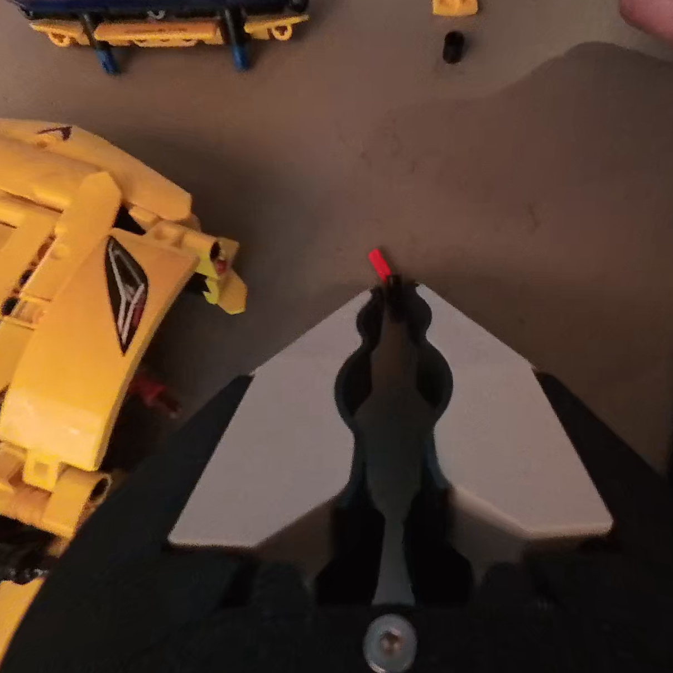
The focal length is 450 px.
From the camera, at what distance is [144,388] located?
140 mm

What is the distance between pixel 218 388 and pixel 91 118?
0.367 feet

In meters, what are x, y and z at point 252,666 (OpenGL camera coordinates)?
(-0.008, -0.035, -0.050)

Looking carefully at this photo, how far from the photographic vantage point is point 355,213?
161 mm

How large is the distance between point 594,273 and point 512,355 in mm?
77

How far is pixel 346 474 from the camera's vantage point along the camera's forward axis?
74 mm

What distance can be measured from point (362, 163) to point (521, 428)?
0.120 metres

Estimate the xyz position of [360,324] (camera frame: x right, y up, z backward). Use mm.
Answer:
(7, 3, -113)

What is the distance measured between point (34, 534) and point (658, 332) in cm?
18.8

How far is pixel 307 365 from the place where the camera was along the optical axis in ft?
0.325

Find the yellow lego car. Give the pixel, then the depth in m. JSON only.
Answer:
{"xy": [10, 259], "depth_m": 0.127}

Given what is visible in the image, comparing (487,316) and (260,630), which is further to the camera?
(487,316)

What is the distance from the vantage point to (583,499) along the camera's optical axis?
0.065 m

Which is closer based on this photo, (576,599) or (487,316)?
(576,599)

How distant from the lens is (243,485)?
75 millimetres

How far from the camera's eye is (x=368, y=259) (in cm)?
15.8

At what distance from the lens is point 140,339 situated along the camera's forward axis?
0.364 feet
